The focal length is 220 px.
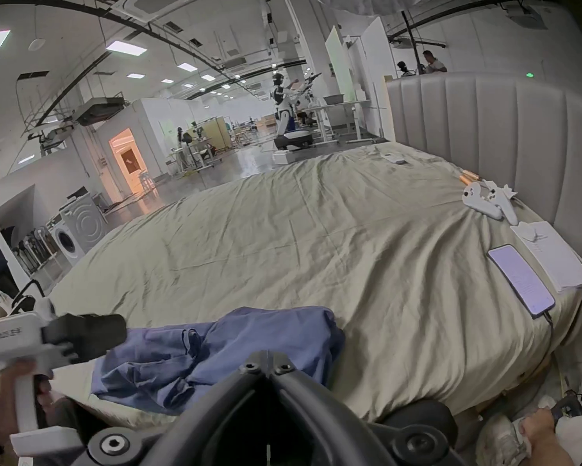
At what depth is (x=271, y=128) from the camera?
21.668 feet

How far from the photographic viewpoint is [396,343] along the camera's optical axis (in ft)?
0.81

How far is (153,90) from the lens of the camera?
5644 mm

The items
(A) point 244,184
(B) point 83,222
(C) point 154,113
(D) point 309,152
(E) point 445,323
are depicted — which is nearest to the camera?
(E) point 445,323

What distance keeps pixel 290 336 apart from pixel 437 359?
0.635ft

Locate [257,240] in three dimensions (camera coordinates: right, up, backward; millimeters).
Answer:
(-84, -18, -548)

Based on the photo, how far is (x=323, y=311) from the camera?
260 mm

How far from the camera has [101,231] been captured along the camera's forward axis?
2.20 metres

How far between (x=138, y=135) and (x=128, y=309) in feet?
25.23

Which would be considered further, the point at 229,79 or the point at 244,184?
the point at 229,79

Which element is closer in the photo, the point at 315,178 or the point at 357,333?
the point at 357,333

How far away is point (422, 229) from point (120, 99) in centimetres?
856.7

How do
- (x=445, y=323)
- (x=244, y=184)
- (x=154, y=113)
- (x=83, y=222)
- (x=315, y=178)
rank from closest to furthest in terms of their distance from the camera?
1. (x=445, y=323)
2. (x=315, y=178)
3. (x=244, y=184)
4. (x=83, y=222)
5. (x=154, y=113)

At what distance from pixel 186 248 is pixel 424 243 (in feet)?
2.02

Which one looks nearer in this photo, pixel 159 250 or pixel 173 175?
pixel 159 250

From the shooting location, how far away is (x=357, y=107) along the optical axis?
396.4 centimetres

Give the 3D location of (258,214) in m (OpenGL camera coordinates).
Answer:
(-0.100, 0.058, -0.681)

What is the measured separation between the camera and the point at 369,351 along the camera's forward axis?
0.815 feet

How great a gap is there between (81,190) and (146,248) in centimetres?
772.6

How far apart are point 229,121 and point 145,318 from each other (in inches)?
298.34

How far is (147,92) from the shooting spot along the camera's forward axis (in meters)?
5.57

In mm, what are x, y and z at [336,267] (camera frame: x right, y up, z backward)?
(84, -63, -398)

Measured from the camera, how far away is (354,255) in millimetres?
416
